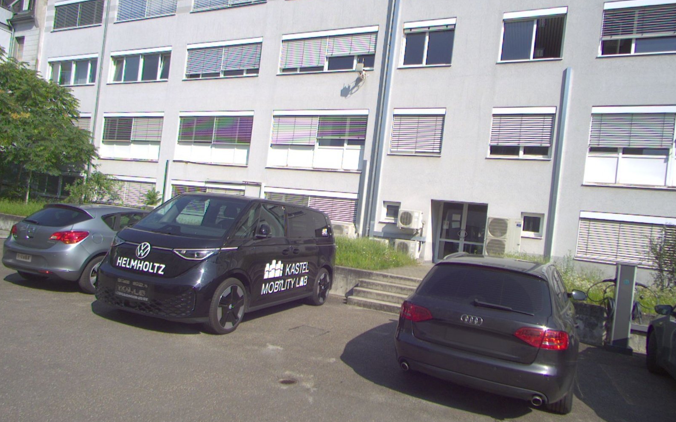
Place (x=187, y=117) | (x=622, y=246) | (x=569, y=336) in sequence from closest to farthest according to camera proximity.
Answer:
(x=569, y=336), (x=622, y=246), (x=187, y=117)

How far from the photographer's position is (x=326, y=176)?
53.5 ft

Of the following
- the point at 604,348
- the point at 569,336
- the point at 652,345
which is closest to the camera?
the point at 569,336

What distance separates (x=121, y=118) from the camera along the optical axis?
21.7 m

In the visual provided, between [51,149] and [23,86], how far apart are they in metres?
4.02

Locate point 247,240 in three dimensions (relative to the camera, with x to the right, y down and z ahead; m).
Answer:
(-1.29, 0.41, 6.02)

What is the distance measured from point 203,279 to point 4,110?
720 inches

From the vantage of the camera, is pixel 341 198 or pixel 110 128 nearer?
pixel 341 198

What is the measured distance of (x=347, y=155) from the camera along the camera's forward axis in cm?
1621

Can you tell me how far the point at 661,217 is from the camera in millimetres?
11699

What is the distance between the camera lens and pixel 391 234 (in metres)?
14.9

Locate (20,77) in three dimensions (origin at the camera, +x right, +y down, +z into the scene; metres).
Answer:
(-14.36, -5.80, 19.58)

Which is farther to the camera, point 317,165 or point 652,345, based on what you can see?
point 317,165

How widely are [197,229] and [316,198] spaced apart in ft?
34.9

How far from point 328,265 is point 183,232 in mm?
3719

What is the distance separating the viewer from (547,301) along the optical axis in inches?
148

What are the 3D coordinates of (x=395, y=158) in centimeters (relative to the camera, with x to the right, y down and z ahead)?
(208, -181, 1518)

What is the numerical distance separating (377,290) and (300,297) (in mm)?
2103

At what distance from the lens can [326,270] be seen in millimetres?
8360

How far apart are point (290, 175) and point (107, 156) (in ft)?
37.1

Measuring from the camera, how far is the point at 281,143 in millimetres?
17405

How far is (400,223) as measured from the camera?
1437 centimetres

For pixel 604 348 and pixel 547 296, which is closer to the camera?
pixel 547 296
